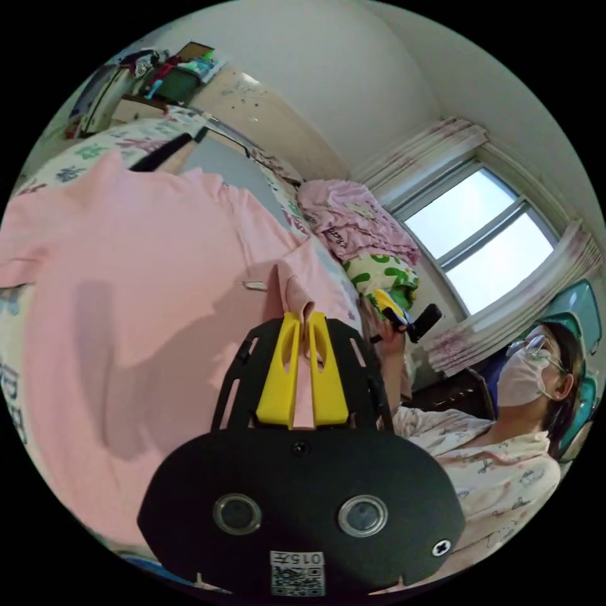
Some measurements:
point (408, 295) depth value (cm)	167
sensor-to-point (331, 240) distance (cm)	128
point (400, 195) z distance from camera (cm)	213
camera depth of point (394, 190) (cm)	196
